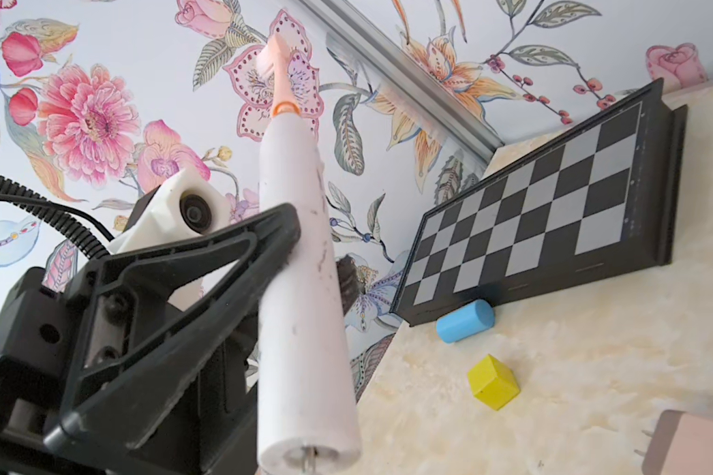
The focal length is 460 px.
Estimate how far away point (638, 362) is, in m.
0.324
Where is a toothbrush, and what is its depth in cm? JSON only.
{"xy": [309, 436], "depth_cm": 9.8}
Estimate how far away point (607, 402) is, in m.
0.330
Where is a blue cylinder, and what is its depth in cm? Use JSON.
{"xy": [467, 319], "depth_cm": 47.6}
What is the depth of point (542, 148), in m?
0.484
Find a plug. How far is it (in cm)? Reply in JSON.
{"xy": [699, 462], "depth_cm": 24.0}
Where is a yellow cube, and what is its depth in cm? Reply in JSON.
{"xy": [495, 388], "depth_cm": 40.1}
